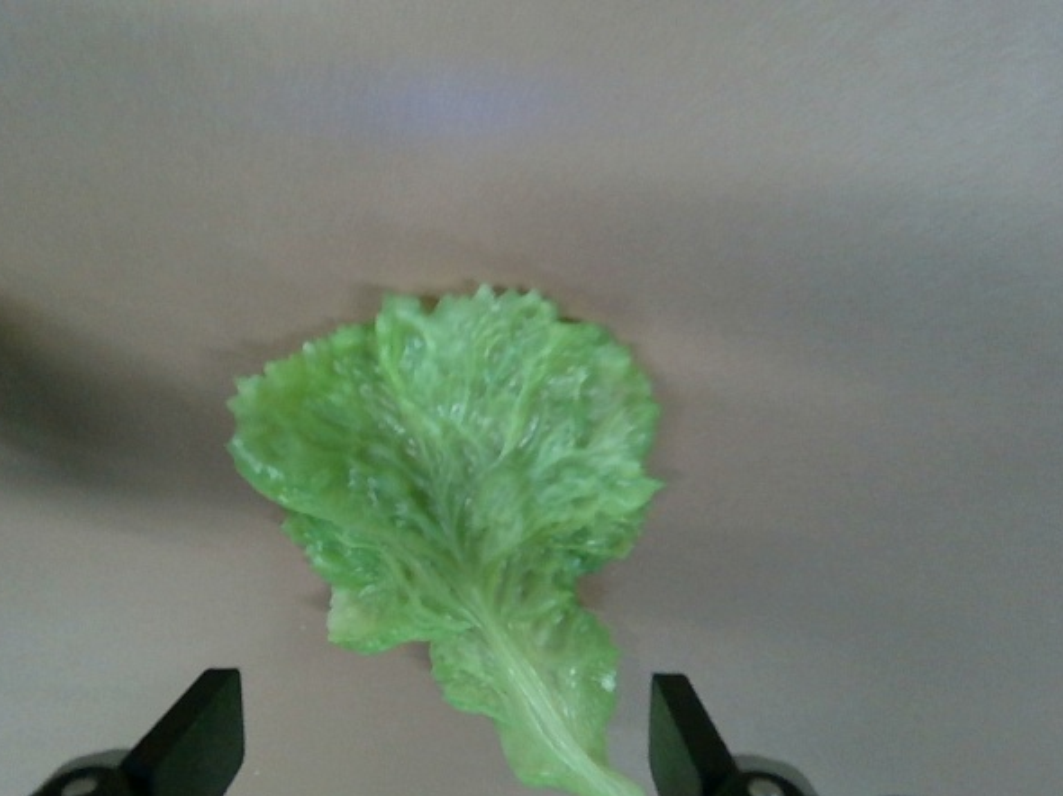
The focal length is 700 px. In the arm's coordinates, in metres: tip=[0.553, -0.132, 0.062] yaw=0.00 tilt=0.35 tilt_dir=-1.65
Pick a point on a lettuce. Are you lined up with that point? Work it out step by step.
Lettuce: pixel (451, 449)
Where the gripper would land: (462, 582)
Gap right in the picture ≈ -0.003 m
Gap up in the picture ≈ 0.040 m
Picture right, in the arm's axes = (cos(yaw), sin(yaw)) = (cos(0.00), sin(0.00)) = (1.000, 0.000)
Picture up, in the arm's axes = (-sin(yaw), cos(yaw)) = (0.000, 1.000)
Move = gap right · picture right + gap up · picture up = -0.003 · (1.000, 0.000) + 0.040 · (0.000, 1.000) = (-0.003, 0.040) m
Target = tip + move = (0.553, -0.132) + (-0.003, 0.040) = (0.550, -0.092) m
Distance to move = √((-0.003)² + 0.040²) = 0.040 m
Lined up (within 0.02 m)? 0.040 ≥ 0.02, so no
